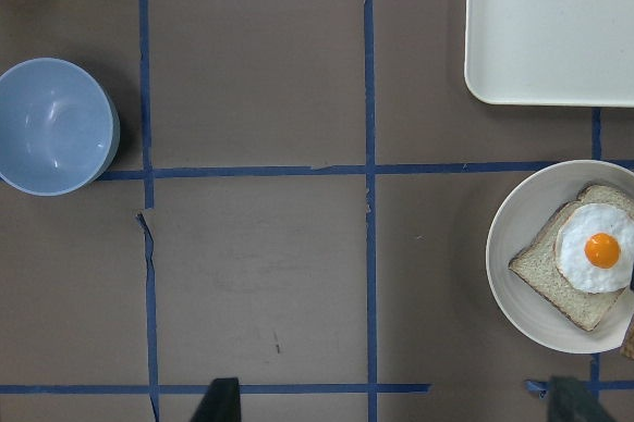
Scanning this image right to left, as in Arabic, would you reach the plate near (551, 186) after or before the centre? Before
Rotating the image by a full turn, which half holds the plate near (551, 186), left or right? Right
